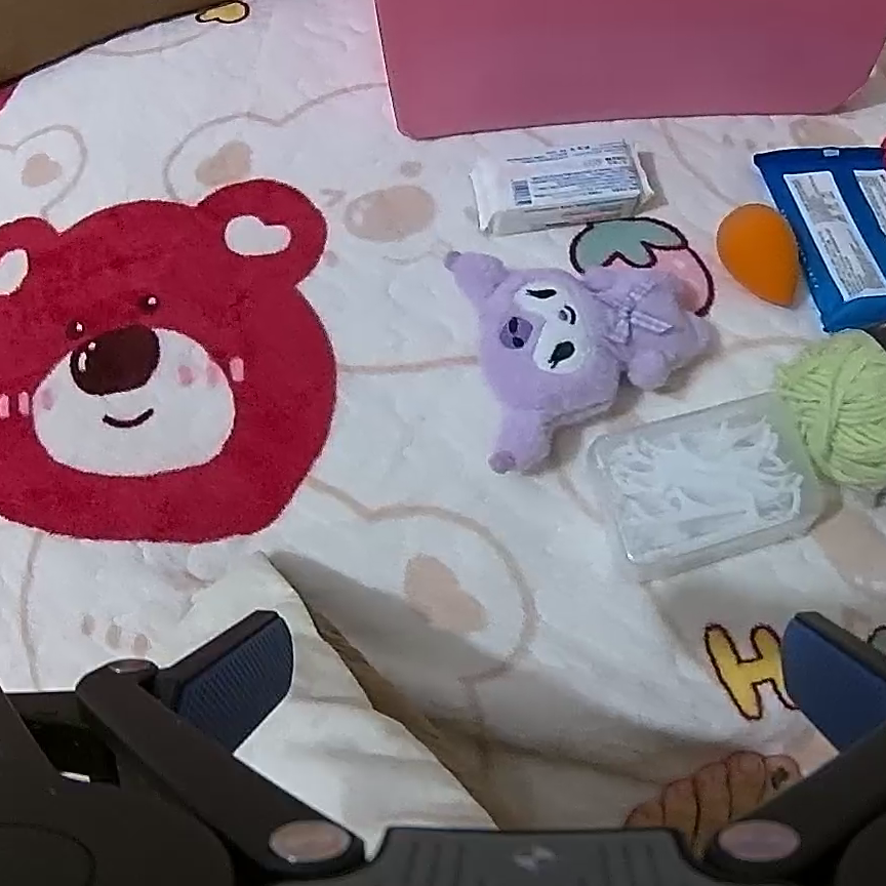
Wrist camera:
Using the purple plush toy as the anchor, say whether the blue snack packet is right or left of it in the image.

right

Is the width of the orange makeup sponge under 2.9 in? (yes/no)

Yes.

To place the orange makeup sponge at the purple plush toy, which direction across the image would it travel, left or right?

left

